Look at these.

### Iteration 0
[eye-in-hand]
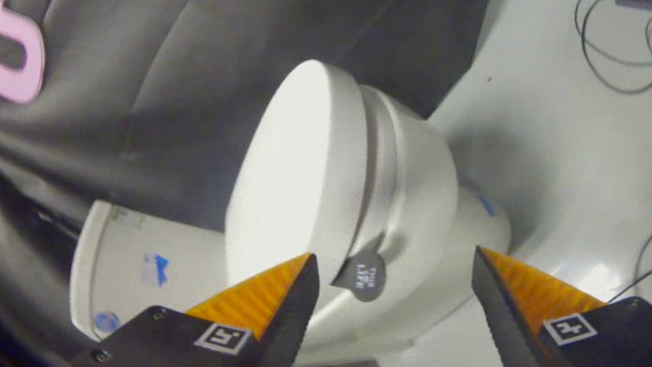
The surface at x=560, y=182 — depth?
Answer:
From the viewpoint of this photo, the surface at x=560, y=182 is 40.4 centimeters away.

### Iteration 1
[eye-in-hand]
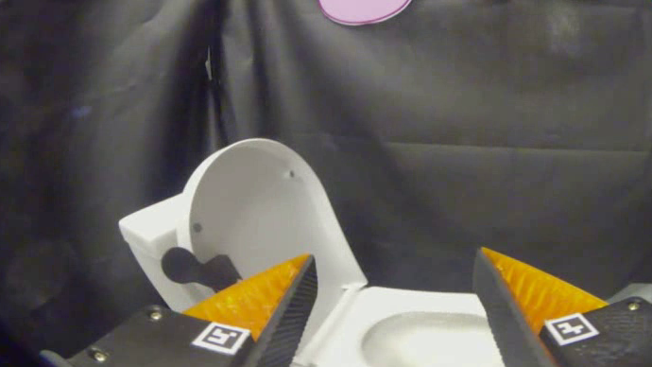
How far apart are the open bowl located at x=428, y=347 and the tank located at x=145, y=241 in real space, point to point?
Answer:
The real-world distance between the open bowl located at x=428, y=347 and the tank located at x=145, y=241 is approximately 51.8 centimeters.
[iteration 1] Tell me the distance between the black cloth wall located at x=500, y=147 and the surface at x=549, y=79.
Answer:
The real-world distance between the black cloth wall located at x=500, y=147 and the surface at x=549, y=79 is approximately 20.8 centimeters.
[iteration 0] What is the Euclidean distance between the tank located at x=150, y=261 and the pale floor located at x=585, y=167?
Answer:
Going straight from the tank located at x=150, y=261 to the pale floor located at x=585, y=167 covers 76.1 centimeters.
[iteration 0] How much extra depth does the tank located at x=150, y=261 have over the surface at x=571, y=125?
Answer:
The distance from the camera to the tank located at x=150, y=261 exceeds that to the surface at x=571, y=125 by 8.0 centimeters.
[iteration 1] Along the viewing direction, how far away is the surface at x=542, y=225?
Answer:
The surface at x=542, y=225 lies at roughly 60.0 centimeters from the camera.
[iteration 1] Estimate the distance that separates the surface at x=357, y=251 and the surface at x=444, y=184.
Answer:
The surface at x=357, y=251 and the surface at x=444, y=184 are 38.3 centimeters apart.
